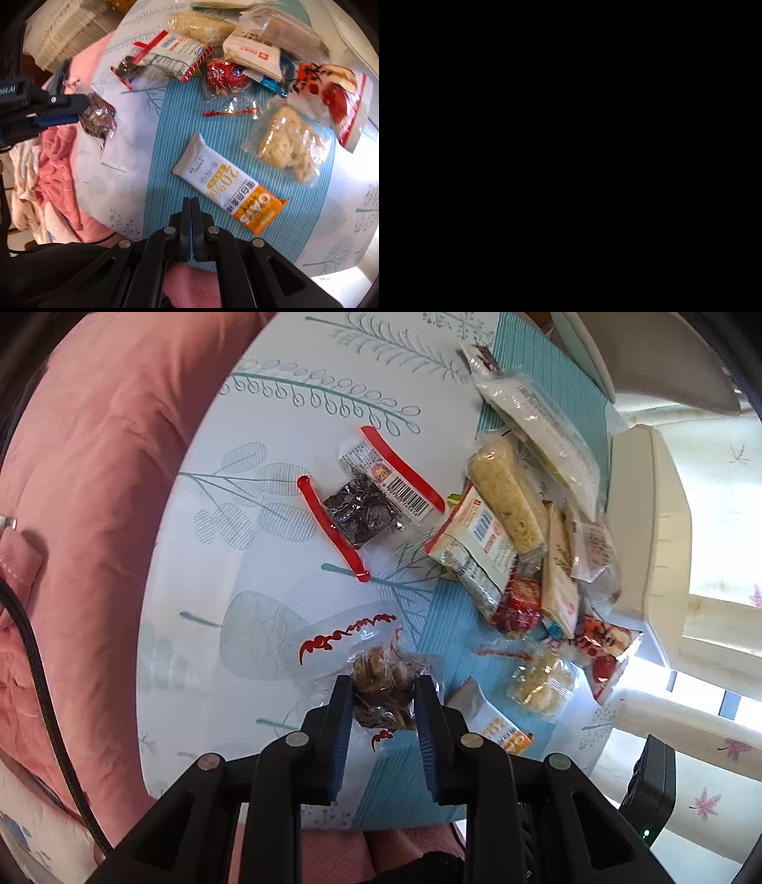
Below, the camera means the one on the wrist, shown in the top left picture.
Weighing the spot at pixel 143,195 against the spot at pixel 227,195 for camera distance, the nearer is the spot at pixel 227,195.
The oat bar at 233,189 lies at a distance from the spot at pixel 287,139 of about 6.6 cm.
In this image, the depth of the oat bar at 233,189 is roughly 12.4 cm.
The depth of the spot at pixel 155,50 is 12.2 cm.
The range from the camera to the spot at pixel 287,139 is 10.3 cm.
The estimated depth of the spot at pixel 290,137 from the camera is 10.1 cm.
